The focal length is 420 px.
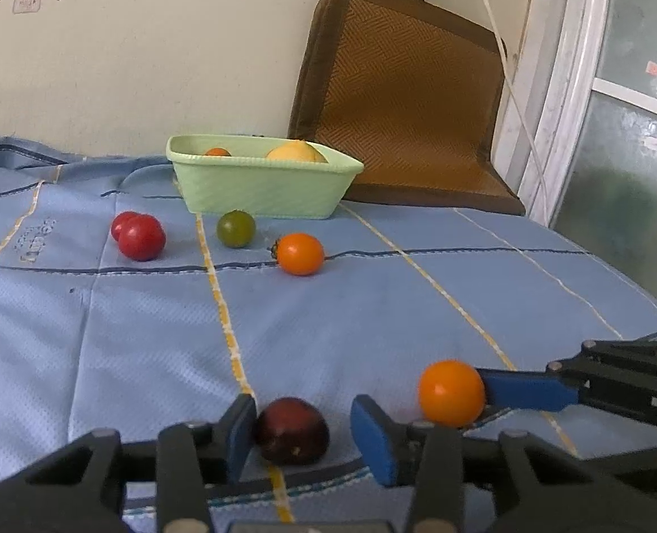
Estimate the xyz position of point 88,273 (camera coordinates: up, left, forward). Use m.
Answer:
(-0.001, 0.145, 0.225)

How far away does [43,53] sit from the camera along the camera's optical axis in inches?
13.49

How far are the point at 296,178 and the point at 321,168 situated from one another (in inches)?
0.83

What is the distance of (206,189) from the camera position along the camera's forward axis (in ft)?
1.05

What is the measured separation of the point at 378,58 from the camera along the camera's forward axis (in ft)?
1.65

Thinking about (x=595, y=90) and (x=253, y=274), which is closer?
(x=253, y=274)

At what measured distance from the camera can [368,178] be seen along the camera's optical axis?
0.53 meters

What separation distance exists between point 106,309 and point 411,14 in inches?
20.38

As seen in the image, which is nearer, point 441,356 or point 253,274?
point 441,356

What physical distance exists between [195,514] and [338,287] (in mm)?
210

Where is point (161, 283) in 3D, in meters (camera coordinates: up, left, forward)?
(-0.009, 0.097, 0.231)

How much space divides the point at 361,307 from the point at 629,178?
1.758 feet

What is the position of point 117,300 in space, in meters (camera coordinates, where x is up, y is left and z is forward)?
(-0.017, 0.114, 0.207)

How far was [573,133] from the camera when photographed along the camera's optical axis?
1.870ft

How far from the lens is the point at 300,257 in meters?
0.26

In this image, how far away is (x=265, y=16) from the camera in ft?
1.45

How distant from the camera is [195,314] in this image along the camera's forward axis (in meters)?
0.21

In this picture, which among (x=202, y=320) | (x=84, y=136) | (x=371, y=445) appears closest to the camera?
(x=371, y=445)

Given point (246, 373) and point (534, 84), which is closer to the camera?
point (246, 373)

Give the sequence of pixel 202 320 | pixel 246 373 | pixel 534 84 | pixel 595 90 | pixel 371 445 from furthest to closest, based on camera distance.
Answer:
pixel 534 84
pixel 595 90
pixel 202 320
pixel 246 373
pixel 371 445

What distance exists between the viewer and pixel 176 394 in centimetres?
15.9

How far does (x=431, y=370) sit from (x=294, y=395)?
59mm

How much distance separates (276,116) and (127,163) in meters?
0.20
